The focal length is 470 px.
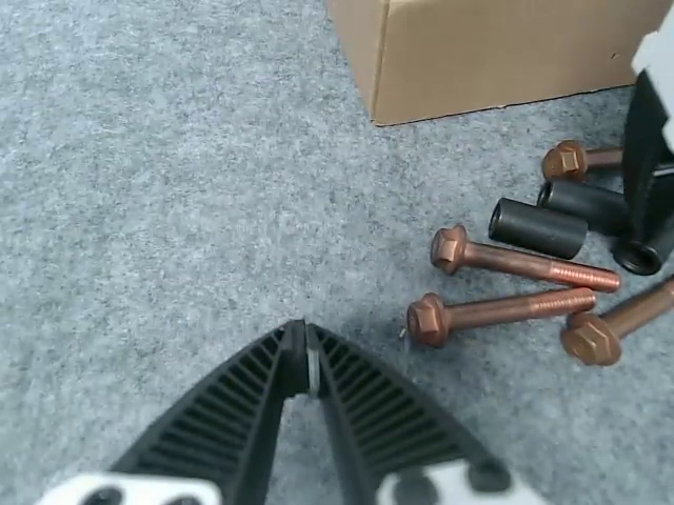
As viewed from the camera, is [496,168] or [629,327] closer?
[629,327]

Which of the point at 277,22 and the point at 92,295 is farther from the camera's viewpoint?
the point at 277,22

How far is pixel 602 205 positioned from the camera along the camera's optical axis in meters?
0.196

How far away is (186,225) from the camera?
0.666ft

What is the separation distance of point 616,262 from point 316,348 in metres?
0.152

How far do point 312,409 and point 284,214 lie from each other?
8.3 centimetres

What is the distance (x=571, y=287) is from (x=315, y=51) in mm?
175

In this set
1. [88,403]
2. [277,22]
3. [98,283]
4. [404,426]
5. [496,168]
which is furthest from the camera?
[277,22]

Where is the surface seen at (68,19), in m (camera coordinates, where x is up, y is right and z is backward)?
(0.129, -0.148, -0.264)

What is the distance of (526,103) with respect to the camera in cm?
24.4

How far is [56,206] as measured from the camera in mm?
205

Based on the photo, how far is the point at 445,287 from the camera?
7.63 inches

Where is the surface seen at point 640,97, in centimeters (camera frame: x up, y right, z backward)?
(4.4, 8.7, -13.6)

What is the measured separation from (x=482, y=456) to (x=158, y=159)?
0.190 meters

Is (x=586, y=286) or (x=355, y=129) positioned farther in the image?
(x=355, y=129)

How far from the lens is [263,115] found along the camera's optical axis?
235 mm

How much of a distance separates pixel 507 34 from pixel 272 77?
115 millimetres

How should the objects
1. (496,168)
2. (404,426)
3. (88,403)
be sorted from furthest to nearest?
(496,168) > (88,403) > (404,426)

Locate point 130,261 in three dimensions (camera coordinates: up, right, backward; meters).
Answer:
(-0.004, -0.084, -0.194)

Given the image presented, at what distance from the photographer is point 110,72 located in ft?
0.802

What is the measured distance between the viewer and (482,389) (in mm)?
175

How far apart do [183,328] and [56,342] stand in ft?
0.152

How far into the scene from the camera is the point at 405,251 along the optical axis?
20.1 centimetres
